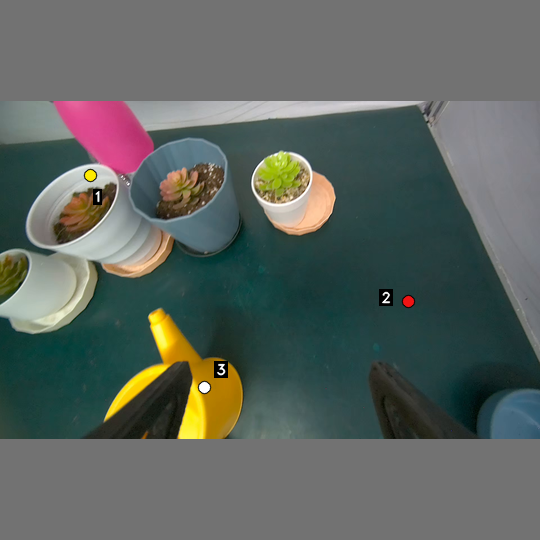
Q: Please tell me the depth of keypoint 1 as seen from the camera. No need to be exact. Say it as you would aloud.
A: thirty-one centimetres
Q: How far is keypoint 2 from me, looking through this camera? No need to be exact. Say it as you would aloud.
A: thirty centimetres
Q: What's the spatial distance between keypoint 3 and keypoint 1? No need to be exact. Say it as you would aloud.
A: thirty-six centimetres
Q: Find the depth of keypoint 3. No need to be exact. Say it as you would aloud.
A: nineteen centimetres
